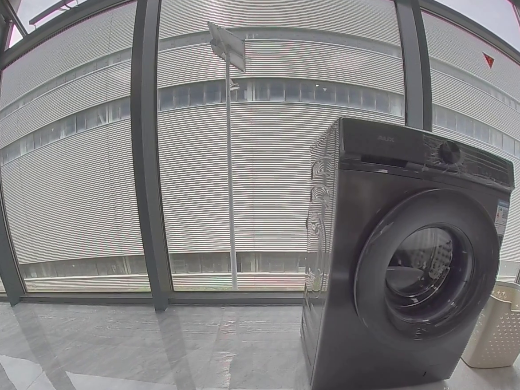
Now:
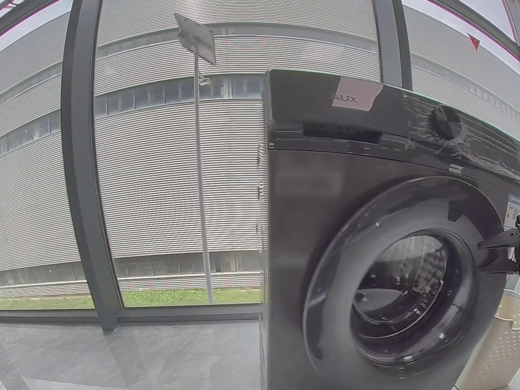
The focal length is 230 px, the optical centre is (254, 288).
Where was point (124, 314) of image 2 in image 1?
[174, 296]
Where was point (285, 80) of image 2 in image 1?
[351, 126]
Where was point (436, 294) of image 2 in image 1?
[445, 275]
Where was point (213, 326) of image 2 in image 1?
[256, 308]
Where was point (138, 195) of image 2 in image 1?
[196, 191]
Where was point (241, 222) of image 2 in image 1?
[285, 220]
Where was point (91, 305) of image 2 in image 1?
[145, 287]
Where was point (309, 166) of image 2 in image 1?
[362, 181]
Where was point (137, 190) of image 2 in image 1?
[196, 187]
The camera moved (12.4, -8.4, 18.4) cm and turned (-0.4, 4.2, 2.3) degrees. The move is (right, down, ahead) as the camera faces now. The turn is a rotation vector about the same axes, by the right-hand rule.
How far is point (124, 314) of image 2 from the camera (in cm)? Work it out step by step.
Match in image 1: (174, 296)
Lens distortion: too large to triangulate
Depth by eye ≈ 117.4 cm
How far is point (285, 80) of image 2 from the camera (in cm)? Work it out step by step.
Match in image 1: (351, 126)
Lens distortion: too large to triangulate
Depth by eye ≈ 24.6 cm
